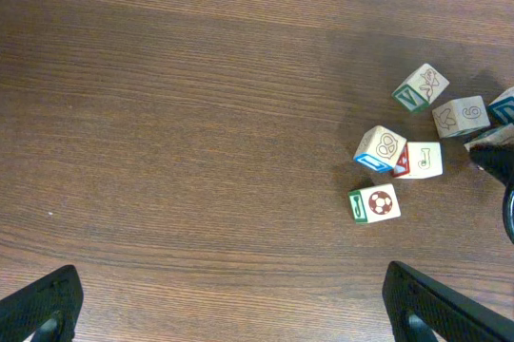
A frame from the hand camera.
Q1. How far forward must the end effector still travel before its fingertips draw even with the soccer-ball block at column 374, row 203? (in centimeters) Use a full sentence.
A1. For the fingertips to be even with the soccer-ball block at column 374, row 203, the arm must advance 16.1 cm.

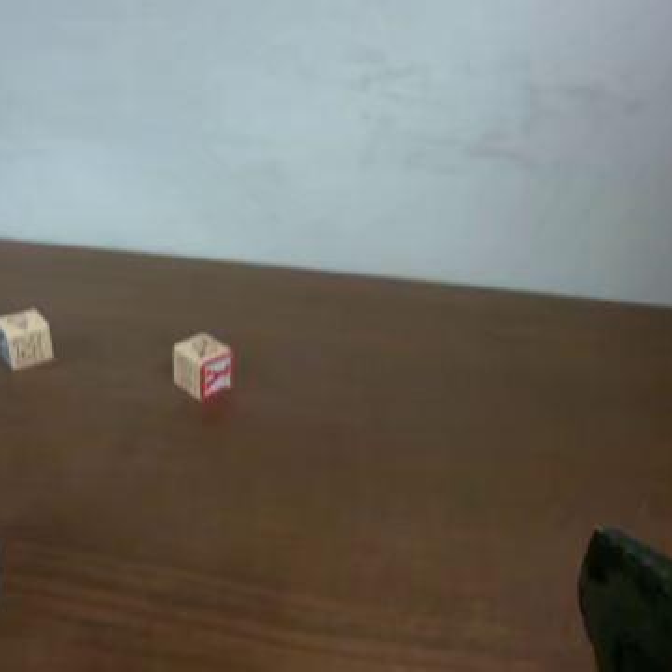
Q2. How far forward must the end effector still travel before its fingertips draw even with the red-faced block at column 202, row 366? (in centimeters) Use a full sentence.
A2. For the fingertips to be even with the red-faced block at column 202, row 366, the arm must advance 29.0 cm.

